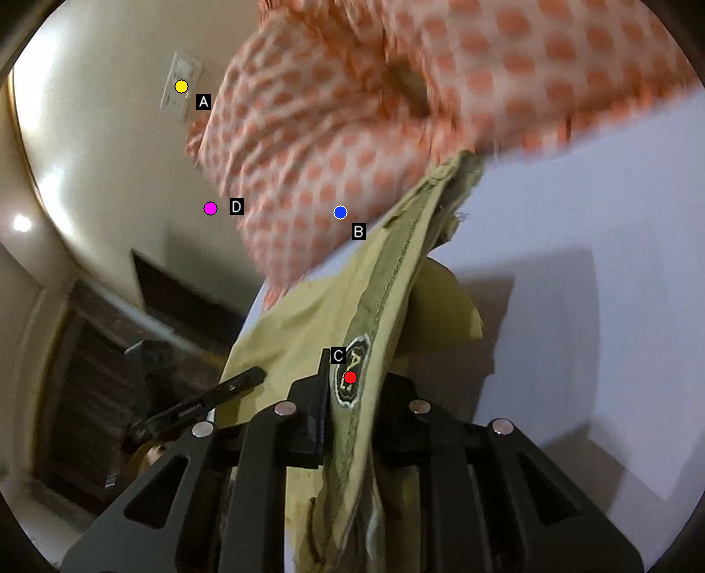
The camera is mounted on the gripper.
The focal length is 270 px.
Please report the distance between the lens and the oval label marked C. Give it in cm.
8.4 centimeters
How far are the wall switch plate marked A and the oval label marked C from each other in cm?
66.2 centimeters
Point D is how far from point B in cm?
56.1 centimeters
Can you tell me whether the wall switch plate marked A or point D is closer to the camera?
the wall switch plate marked A
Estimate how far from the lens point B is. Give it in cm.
35.9 centimeters
